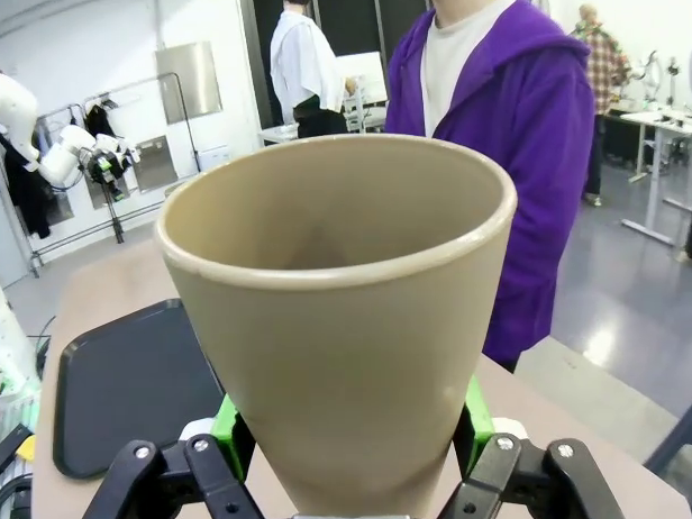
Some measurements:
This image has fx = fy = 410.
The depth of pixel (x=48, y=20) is 267 cm.
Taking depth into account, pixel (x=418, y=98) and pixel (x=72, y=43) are 399 cm apart.
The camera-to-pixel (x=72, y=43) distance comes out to 290 cm.
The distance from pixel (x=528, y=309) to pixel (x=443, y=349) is 66 cm.
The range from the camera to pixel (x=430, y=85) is 64 cm.
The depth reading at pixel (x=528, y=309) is 66 cm.
